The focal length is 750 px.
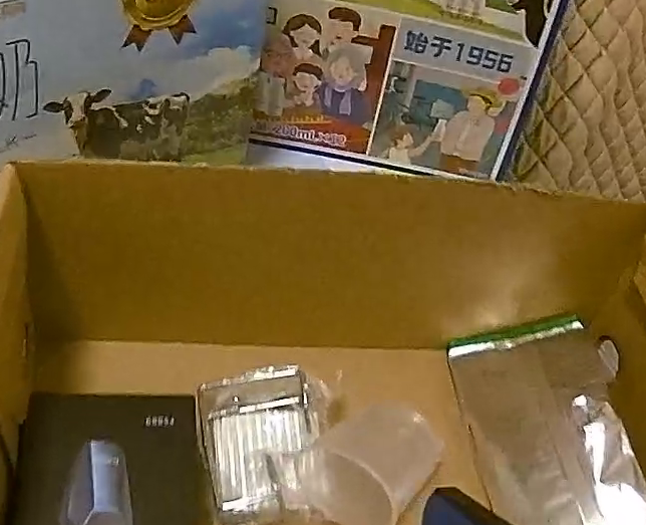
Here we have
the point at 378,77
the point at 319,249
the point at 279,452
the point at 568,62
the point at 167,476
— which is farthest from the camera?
the point at 568,62

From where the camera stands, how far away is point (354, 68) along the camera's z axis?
50.8 cm

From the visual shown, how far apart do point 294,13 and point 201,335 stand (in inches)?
8.86

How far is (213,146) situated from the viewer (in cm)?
47.5

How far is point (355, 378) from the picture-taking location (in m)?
0.421

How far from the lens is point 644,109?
0.775 m

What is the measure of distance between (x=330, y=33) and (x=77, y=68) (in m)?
0.187

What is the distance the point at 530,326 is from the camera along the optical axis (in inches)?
17.08

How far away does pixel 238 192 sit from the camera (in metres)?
0.338

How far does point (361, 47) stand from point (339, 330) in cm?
20.0

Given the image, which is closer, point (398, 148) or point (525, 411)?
point (525, 411)

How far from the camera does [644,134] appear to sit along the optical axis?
2.638 ft

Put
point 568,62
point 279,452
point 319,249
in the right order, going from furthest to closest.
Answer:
point 568,62
point 319,249
point 279,452

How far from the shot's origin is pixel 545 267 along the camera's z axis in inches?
15.83

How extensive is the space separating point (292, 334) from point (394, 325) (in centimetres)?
5.9

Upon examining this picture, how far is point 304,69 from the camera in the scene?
51.2cm

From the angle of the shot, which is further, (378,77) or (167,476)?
(378,77)

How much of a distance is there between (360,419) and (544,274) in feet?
0.434

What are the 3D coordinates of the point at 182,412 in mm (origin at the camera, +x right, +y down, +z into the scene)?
(-64, 68, 333)

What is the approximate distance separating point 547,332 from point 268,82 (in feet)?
0.839

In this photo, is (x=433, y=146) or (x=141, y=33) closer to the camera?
(x=141, y=33)

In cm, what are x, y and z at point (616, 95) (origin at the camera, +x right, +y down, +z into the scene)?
(31.4, -17.7, 73.8)

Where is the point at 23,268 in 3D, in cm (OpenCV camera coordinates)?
(-13.9, 0.2, 33.0)
